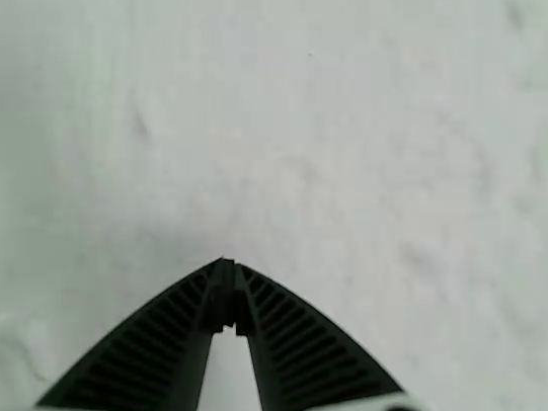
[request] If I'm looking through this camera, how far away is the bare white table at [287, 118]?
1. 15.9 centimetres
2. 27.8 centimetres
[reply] 1
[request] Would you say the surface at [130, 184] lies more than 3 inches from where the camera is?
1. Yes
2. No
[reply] 1
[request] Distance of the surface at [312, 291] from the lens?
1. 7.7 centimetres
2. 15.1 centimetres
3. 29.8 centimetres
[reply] 2
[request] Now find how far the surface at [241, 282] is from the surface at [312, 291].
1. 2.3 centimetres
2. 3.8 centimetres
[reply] 2
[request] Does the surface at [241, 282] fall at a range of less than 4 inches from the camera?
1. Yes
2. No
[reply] 2
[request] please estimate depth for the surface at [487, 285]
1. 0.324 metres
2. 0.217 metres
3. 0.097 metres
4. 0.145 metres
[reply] 4
